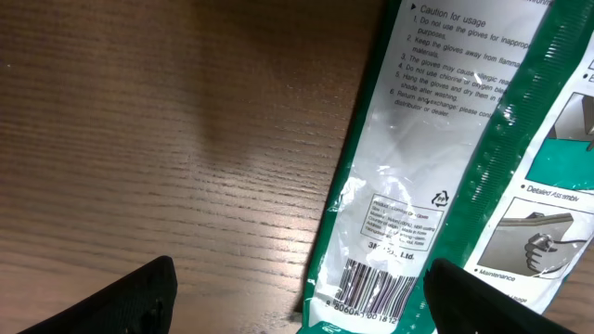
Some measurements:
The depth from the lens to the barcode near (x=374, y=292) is 15.8 cm.
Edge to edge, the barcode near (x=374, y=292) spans 3.5 cm.
